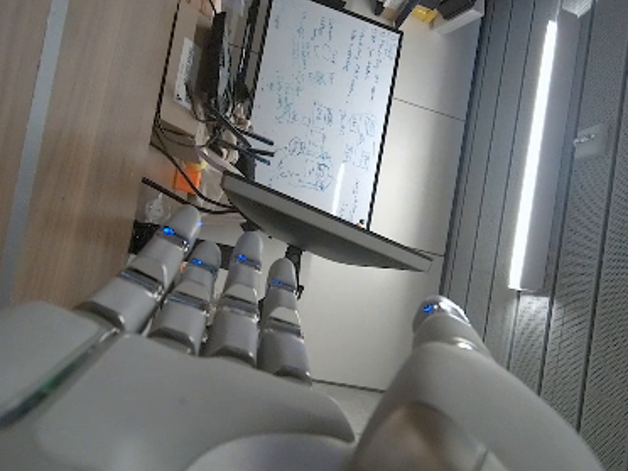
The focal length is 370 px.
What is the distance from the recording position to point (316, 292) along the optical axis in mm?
2290

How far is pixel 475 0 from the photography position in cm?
232.0

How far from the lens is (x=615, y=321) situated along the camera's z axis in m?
1.351

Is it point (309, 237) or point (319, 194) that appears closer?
point (309, 237)

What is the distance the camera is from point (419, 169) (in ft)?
8.164

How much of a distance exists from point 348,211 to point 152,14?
1.698m

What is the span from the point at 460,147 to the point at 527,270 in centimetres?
109.7

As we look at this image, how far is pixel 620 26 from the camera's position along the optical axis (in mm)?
1598

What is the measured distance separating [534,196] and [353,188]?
0.856 m

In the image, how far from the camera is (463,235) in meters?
2.312

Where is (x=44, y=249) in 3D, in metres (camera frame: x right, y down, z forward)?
(-0.189, 0.009, 0.258)

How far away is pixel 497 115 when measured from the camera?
7.343ft

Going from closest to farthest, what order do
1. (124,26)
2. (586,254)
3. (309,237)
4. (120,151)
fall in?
1. (124,26)
2. (120,151)
3. (309,237)
4. (586,254)

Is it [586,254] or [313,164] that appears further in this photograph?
[313,164]

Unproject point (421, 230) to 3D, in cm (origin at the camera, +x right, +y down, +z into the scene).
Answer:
(69.5, -2.2, 246.5)

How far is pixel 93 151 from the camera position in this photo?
317mm

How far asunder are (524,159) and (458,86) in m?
0.818

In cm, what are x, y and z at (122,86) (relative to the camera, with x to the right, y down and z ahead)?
(-18.2, -12.9, 36.1)

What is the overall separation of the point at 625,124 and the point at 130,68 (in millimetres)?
1765

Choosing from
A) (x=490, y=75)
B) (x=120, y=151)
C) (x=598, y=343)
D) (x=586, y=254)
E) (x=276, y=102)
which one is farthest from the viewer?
(x=490, y=75)

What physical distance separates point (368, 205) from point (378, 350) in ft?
2.845

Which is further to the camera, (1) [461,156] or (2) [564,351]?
(1) [461,156]

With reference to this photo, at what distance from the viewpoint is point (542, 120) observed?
1742 mm
